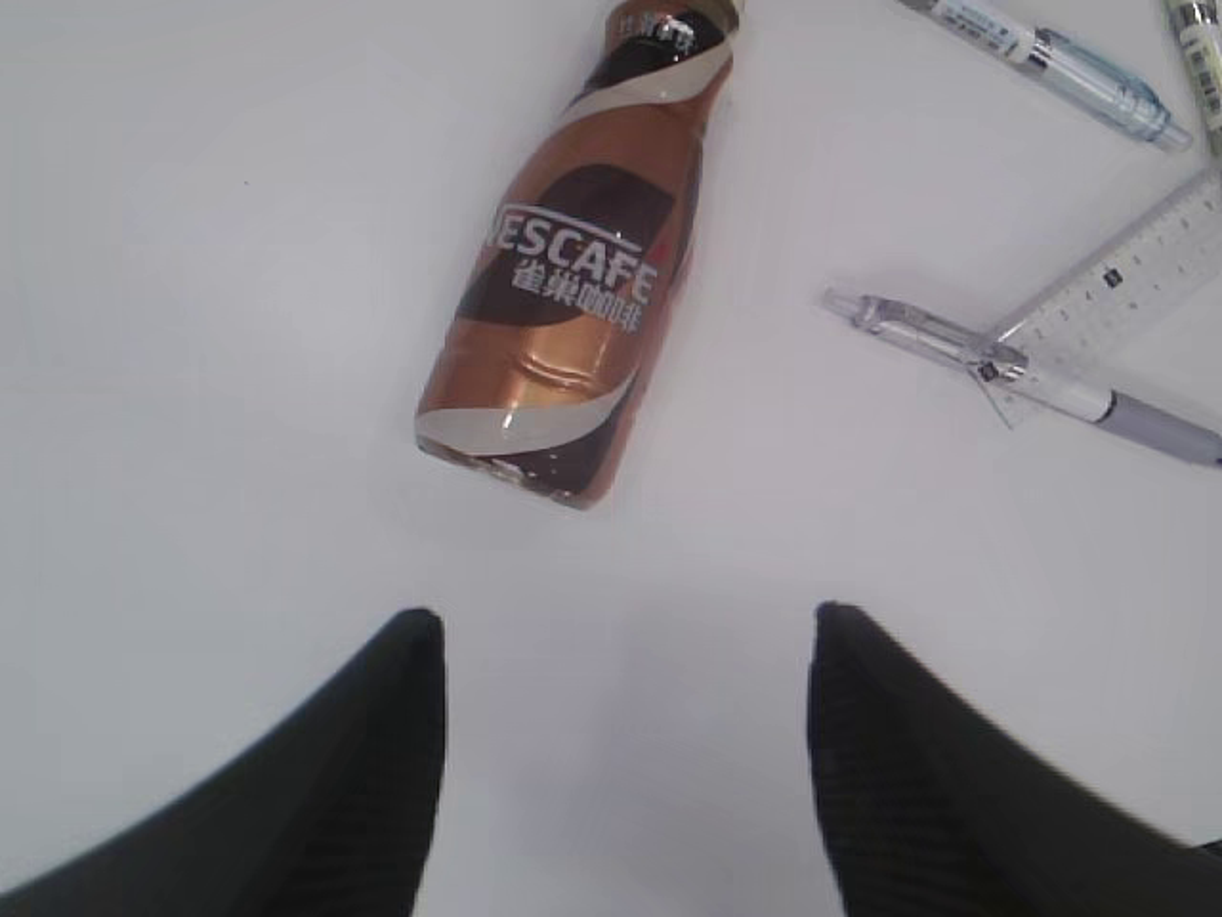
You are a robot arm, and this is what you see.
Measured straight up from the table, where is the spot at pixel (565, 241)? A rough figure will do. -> About 0.06 meters.
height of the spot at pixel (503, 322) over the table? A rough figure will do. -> About 0.06 meters.
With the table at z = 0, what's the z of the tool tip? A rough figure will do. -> About 0.18 meters.
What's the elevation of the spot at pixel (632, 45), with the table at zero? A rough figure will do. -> About 0.04 meters.
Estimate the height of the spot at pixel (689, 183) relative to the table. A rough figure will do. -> About 0.04 meters.
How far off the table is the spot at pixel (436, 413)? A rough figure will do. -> About 0.05 meters.
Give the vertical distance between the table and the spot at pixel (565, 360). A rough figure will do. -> About 0.06 meters.
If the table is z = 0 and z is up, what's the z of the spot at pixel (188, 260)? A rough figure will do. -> About 0.00 meters.
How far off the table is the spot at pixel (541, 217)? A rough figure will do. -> About 0.05 meters.
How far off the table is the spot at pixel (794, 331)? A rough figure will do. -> About 0.00 meters.
